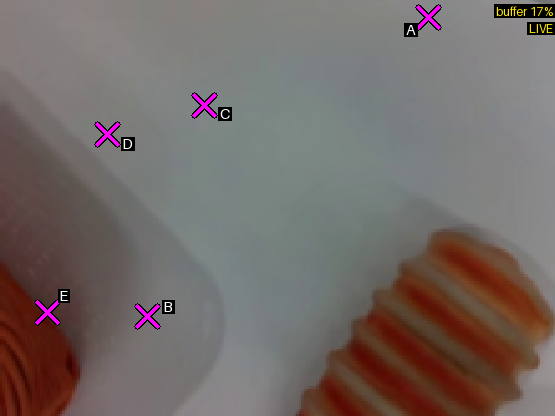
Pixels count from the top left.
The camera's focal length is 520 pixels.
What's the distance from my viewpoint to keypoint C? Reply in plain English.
The camera's distance to keypoint C comes out to 9.9 inches.
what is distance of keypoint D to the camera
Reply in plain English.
Looking through the camera, keypoint D is about 10.3 inches away.
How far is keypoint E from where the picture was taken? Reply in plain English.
Looking through the camera, keypoint E is about 9.7 inches away.
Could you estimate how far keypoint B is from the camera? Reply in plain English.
The depth of keypoint B is 9.2 inches.
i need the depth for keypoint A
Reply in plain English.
Keypoint A sits 9.3 inches from the camera.
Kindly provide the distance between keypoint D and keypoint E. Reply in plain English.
A straight line from keypoint D to keypoint E would be 3.5 inches long.
